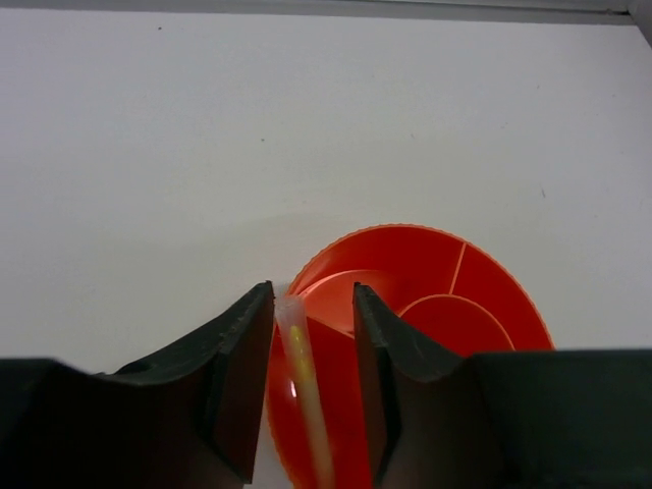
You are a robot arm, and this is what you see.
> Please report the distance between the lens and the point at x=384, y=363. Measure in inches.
3.1
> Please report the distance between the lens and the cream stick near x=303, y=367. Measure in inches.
6.6
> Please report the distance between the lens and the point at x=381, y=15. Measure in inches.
16.1
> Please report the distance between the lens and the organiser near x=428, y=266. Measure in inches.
8.7
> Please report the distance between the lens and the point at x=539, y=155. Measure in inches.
15.2
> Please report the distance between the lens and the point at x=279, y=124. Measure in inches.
13.0
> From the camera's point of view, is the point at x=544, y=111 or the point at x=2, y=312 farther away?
point at x=544, y=111
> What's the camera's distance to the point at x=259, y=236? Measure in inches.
11.3
